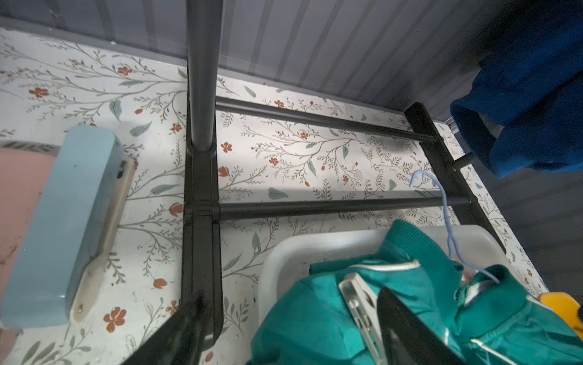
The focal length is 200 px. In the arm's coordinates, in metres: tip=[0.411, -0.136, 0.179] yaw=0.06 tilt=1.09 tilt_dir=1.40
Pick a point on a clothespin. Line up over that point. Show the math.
Clothespin: pixel (362, 313)
Spot straight below the gripper: (258, 305)
Error right in the picture ≈ 0.053 m
Error up in the picture ≈ -0.005 m
Picture right, in the arm's axes = (cos(yaw), sin(yaw)) = (cos(0.06), sin(0.06)) = (0.998, 0.060)
Picture up, in the arm's axes = (-sin(yaw), cos(yaw)) = (-0.060, 0.998)
Move = error right × picture right + error up × picture up = 0.053 × (0.998, 0.060) + (-0.005) × (-0.060, 0.998) = (0.053, -0.002) m
Goal = tip + move = (0.411, -0.136) + (0.053, -0.002) = (0.464, -0.138) m
Distance to move = √(0.053² + (-0.002)²) = 0.053 m
Lined up before the move (within 0.02 m)? 0.053 ≥ 0.02, so no
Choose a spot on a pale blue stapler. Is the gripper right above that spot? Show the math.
Pale blue stapler: pixel (63, 227)
Spot straight below the gripper: (258, 305)
Error right in the picture ≈ -0.142 m
Error up in the picture ≈ 0.048 m
Picture right, in the arm's axes = (cos(yaw), sin(yaw)) = (cos(0.06), sin(0.06)) = (0.998, 0.060)
Picture up, in the arm's axes = (-sin(yaw), cos(yaw)) = (-0.060, 0.998)
Move = error right × picture right + error up × picture up = -0.142 × (0.998, 0.060) + 0.048 × (-0.060, 0.998) = (-0.145, 0.039) m
Goal = tip + move = (0.411, -0.136) + (-0.145, 0.039) = (0.266, -0.097) m
Distance to move = √((-0.145)² + 0.039²) = 0.150 m
Lined up (within 0.02 m)? 0.150 ≥ 0.02, so no
